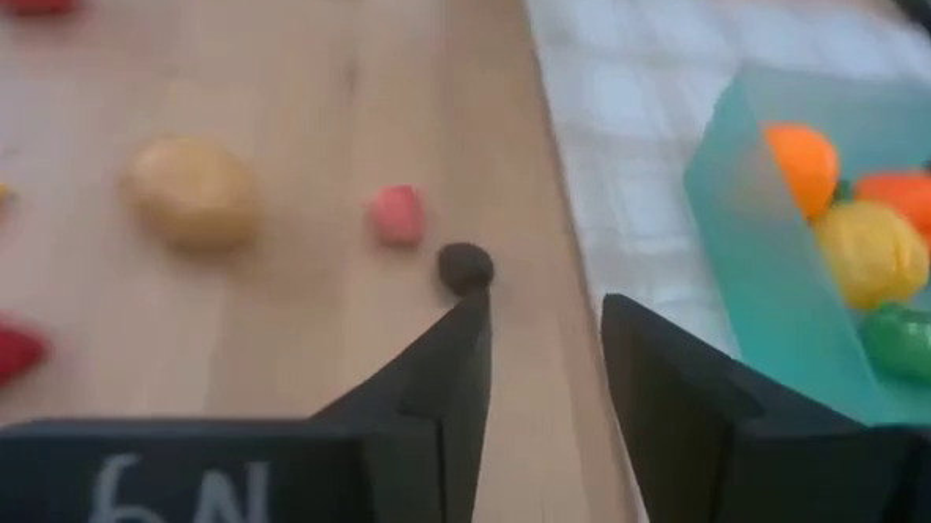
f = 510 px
Prompt: In this image, should the gripper shift left or right to narrow the gap between itself and the orange at pixel (804,150)?
Response: right

Prompt: is the robot's hand on the left or right of the green cucumber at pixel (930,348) in this shot?
Response: left

Prompt: Moving 3 inches along the pointing direction, do the gripper's fingertips overshoot the green cucumber? Return a boolean.
Response: false

